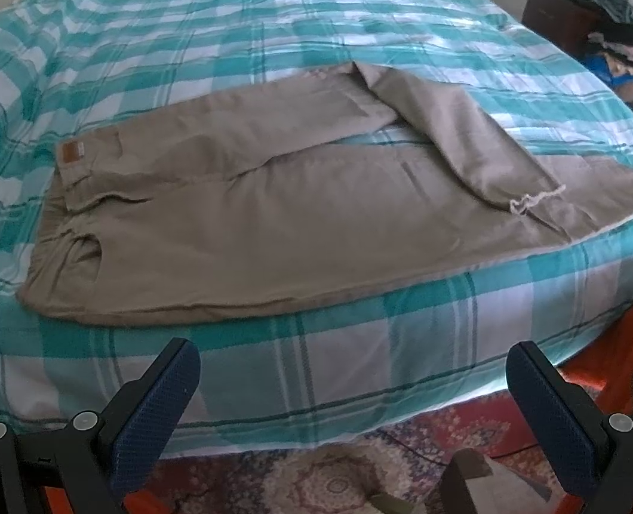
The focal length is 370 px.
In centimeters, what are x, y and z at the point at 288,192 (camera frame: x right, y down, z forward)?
(-3.5, -7.7, 44.0)

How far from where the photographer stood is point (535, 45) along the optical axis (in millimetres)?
788

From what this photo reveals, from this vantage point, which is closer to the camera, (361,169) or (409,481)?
(361,169)

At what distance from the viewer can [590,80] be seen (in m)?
0.66

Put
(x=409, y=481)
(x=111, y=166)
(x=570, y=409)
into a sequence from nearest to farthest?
(x=570, y=409) → (x=111, y=166) → (x=409, y=481)

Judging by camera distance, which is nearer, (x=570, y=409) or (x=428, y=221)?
(x=570, y=409)

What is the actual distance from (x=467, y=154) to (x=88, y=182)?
520 mm

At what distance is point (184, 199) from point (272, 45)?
1.573ft

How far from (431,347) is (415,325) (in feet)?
0.10

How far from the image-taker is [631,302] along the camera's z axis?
15.64 inches

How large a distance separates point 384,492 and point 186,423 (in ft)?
1.69

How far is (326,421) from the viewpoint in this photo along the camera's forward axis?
13.60 inches

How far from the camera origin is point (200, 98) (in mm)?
569

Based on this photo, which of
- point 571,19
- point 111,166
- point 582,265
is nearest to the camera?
point 582,265

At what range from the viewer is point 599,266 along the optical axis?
0.36 meters

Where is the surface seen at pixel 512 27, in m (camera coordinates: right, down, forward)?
(0.601, -0.721, 0.877)

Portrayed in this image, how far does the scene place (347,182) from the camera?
17.74 inches

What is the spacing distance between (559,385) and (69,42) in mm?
1200

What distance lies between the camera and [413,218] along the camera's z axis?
0.41 m

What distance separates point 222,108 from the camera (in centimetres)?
55.0

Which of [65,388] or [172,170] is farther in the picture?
[172,170]

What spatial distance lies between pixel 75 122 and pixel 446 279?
0.68 meters

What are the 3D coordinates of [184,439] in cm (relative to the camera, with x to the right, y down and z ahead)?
(-13.5, 18.3, 32.3)
